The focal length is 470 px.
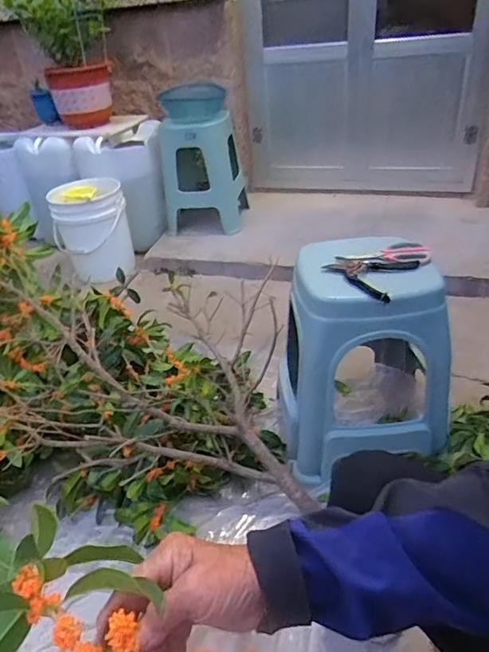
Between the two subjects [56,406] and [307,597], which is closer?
[307,597]

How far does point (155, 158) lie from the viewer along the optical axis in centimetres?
217.6

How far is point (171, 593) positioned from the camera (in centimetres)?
34.9

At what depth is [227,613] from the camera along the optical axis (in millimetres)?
351

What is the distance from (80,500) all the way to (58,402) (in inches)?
10.37

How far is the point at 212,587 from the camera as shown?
0.345 metres

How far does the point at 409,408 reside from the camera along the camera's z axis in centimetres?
128.9

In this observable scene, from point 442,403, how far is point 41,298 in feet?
3.138

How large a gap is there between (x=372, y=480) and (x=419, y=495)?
0.733m

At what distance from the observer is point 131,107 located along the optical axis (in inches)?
104.00

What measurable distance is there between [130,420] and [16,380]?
0.946 feet

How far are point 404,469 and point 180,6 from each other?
94.25 inches

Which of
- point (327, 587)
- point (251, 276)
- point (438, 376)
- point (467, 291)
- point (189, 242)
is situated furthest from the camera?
point (189, 242)

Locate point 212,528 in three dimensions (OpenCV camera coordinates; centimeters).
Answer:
(-7.2, 44.8, 105.3)

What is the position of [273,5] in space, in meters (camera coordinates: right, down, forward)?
(0.142, -1.562, 2.316)

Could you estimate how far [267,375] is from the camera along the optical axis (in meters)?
1.413

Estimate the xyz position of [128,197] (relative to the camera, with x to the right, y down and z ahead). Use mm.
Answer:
(-526, -584, 2151)

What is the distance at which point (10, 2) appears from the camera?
2.082 meters

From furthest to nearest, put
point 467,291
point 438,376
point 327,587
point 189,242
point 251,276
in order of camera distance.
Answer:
point 189,242, point 251,276, point 467,291, point 438,376, point 327,587

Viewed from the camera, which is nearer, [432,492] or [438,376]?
[432,492]

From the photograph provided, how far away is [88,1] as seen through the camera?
89.07 inches

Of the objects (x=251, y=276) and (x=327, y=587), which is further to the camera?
(x=251, y=276)

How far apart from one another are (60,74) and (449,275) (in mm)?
1961
